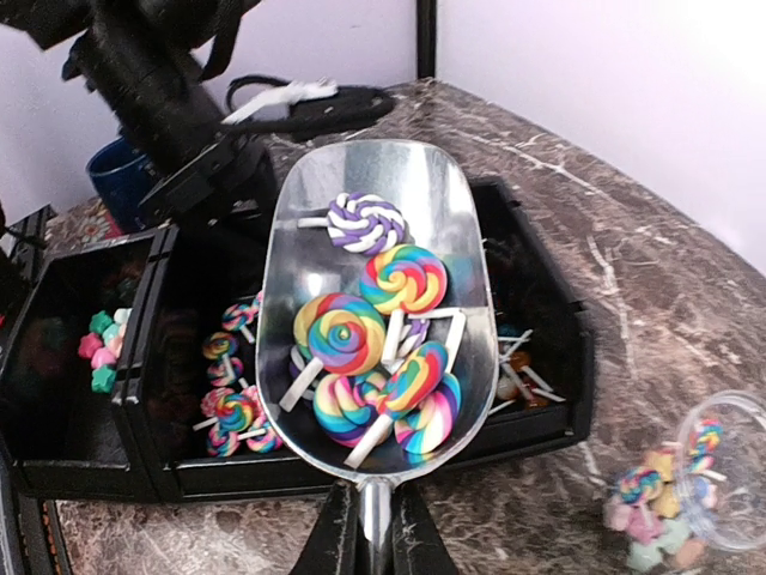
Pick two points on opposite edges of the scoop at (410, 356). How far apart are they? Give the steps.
True span ≈ 6.6 cm
Edge pixels: (256, 356), (497, 356)
Span in the image = 497 − 256 = 241 px
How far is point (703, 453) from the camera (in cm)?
17.4
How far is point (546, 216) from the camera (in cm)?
40.6
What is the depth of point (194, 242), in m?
0.267
